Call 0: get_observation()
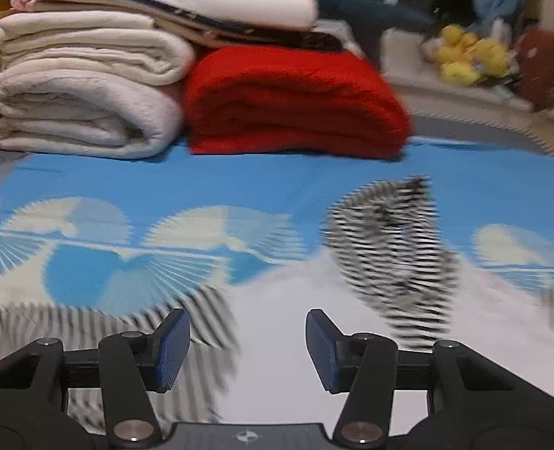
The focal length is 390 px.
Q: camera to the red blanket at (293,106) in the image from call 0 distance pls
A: It's about 0.917 m away.
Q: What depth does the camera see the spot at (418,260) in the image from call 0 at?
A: Maybe 0.634 m.
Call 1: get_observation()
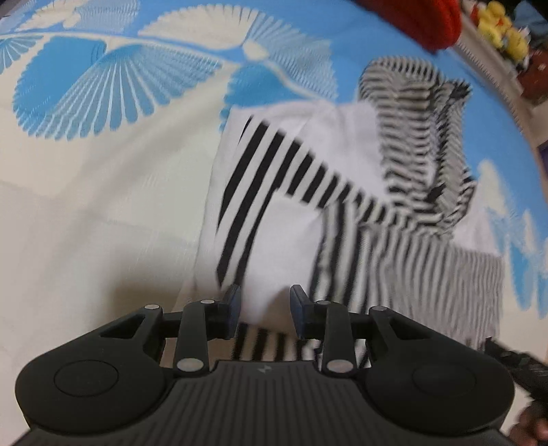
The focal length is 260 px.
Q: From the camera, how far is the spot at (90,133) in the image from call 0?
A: About 0.895 m from the camera.
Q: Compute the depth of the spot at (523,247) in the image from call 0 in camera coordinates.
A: 0.745 m.
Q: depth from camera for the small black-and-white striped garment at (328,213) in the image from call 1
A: The camera is 0.227 m from the small black-and-white striped garment at (328,213) in the image from call 1.
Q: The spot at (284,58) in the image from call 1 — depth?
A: Roughly 0.270 m from the viewpoint.
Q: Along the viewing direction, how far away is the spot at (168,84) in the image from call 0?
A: It's about 0.939 m away.
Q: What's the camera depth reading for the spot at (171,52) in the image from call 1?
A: Somewhere near 0.227 m.
